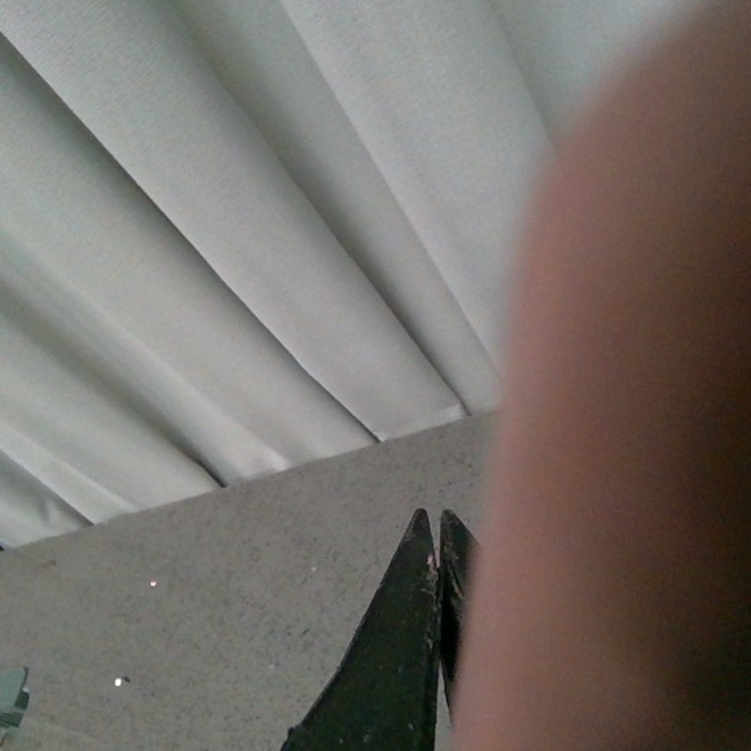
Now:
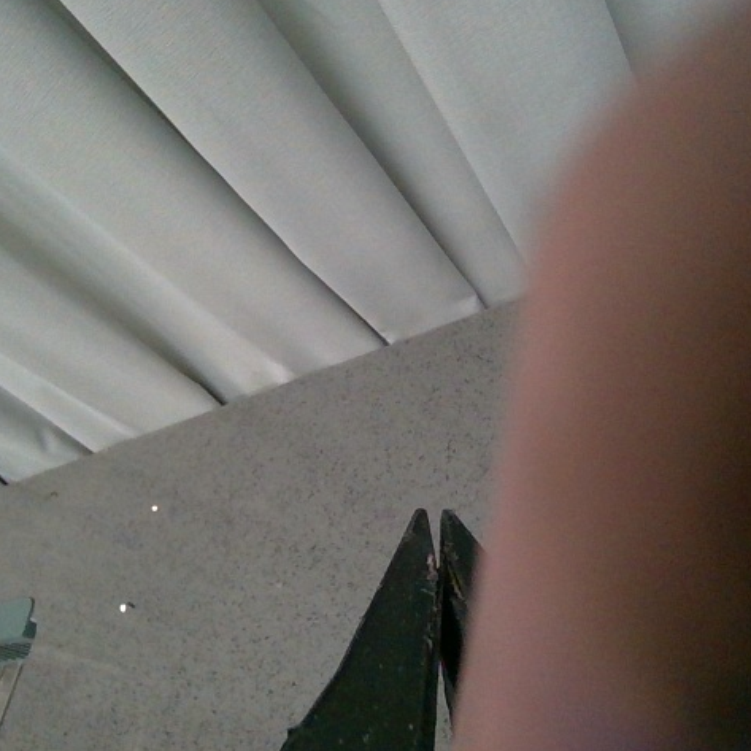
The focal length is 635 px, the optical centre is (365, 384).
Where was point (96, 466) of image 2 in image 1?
[95, 537]
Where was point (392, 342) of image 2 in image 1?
[384, 440]
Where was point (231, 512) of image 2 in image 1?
[227, 592]
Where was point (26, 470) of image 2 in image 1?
[24, 538]
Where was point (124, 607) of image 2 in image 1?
[119, 681]
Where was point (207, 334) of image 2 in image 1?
[212, 423]
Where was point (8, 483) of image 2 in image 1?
[5, 549]
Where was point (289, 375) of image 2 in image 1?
[287, 463]
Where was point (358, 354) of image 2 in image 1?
[351, 449]
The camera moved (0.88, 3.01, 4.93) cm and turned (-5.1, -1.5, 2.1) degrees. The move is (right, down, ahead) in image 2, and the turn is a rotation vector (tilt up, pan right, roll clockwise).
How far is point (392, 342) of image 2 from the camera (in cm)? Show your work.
Same point in image 1: (384, 440)
Lens distortion: small
Without the rotation = (384, 440) rotated by (5.1, 1.5, -2.1) degrees = (402, 382)
Disparity in y = 382 - 342 = 40 px
Pixels from centre = 382 - 384 = -2 px
Depth = (focal length * move down - pixels from centre * move ahead) / disparity = (635 * 3.01 - (-2) * 4.93) / 40 = (1911.35 - (-9.86)) / 40 = 1921.21 / 40 = 48.0 cm
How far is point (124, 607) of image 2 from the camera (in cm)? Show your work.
Same point in image 1: (119, 681)
Lens distortion: small
Without the rotation = (119, 681) rotated by (5.1, 1.5, -2.1) degrees = (156, 620)
Disparity in x = 156 - 124 = 32 px
Pixels from centre = 156 - 365 = -209 px
Depth = (focal length * move right - pixels from centre * move ahead) / disparity = (635 * 0.88 - (-209) * 4.93) / 32 = (558.8 - (-1030.37)) / 32 = 1589.17 / 32 = 49.7 cm
